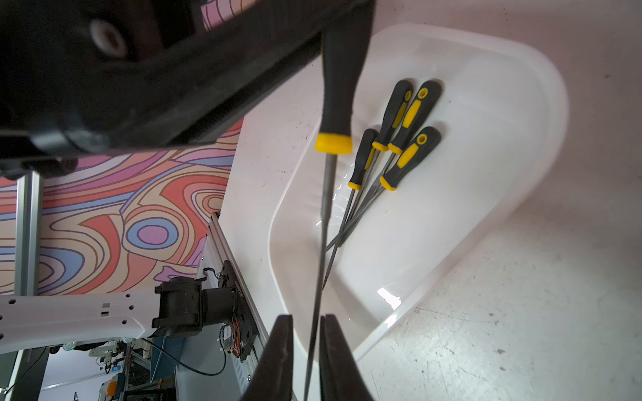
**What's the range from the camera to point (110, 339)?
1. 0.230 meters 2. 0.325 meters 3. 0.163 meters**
2

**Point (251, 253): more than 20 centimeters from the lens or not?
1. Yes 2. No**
1

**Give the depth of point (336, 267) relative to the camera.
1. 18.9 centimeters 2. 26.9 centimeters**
2

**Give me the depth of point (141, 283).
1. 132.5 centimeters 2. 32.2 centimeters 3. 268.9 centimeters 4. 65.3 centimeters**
4

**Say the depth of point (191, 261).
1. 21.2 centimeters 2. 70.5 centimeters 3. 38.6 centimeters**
2

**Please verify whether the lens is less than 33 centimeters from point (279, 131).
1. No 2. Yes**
1

